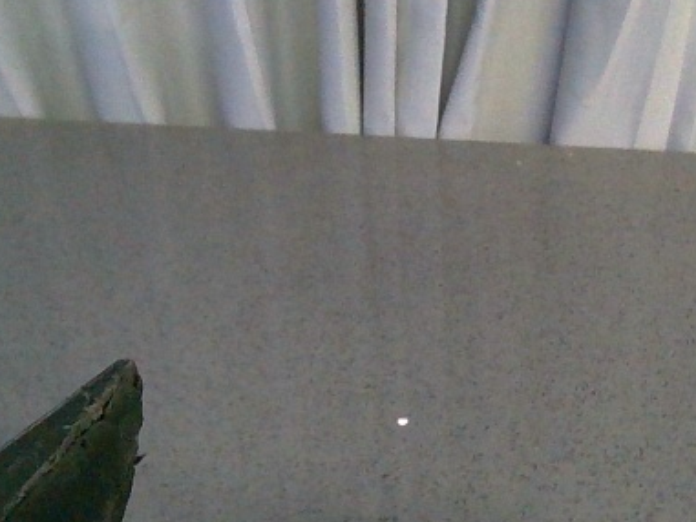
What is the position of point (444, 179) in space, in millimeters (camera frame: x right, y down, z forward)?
(84, -70, 622)

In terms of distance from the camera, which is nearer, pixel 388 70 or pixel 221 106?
pixel 388 70

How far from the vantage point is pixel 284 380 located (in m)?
0.43

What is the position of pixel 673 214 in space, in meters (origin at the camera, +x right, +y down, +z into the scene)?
(0.253, -0.036, 0.551)

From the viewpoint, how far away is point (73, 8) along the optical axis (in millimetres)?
688

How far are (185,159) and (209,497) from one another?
0.39 m

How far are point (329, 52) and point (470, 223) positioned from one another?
21.3 cm

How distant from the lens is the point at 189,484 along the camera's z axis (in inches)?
14.53

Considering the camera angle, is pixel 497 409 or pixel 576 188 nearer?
pixel 497 409

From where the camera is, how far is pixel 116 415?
0.302 ft

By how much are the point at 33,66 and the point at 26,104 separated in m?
0.04

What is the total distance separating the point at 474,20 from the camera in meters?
0.60

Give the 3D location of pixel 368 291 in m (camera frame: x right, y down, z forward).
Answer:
(0.014, 0.020, 0.495)

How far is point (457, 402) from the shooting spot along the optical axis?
15.94 inches

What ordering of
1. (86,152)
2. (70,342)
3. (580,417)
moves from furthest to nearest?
(86,152) → (70,342) → (580,417)

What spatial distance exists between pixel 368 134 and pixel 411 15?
5.22 inches

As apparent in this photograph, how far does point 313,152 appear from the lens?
68.2 centimetres

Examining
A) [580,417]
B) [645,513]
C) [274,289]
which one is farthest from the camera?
[274,289]

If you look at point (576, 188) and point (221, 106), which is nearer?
point (576, 188)

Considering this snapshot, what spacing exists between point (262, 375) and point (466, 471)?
13.4cm

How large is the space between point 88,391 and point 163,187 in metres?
0.56

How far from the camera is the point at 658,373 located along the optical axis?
16.27 inches

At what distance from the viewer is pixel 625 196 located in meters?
0.58
